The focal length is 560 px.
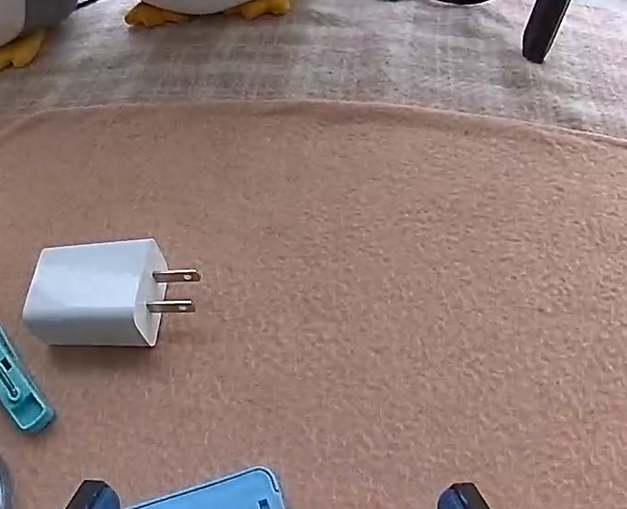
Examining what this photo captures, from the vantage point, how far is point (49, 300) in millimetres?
189

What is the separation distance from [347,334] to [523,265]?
76 millimetres

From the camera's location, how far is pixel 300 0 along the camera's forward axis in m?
0.34

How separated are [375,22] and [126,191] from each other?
0.18 metres

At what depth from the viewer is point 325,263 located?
21.7 cm

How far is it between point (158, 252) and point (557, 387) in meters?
0.15

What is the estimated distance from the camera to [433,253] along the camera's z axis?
21.7cm

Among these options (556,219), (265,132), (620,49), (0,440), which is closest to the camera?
(0,440)

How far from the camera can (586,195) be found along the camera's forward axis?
233 mm

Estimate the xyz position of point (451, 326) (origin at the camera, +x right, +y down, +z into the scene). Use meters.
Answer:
(0.050, 0.025, 0.198)

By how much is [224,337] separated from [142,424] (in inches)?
1.69

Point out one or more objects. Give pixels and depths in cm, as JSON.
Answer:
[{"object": "teal clip", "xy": [0, 367], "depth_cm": 18.0}, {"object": "white charger plug", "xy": [100, 296], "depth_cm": 18.8}]

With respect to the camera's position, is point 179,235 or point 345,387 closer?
point 345,387

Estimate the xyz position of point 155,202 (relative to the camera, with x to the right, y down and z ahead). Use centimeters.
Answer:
(-6.9, -2.4, 24.3)

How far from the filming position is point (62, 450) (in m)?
0.18

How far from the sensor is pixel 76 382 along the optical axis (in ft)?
0.63

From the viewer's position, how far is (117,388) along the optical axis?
0.624 ft

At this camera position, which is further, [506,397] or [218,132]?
[218,132]
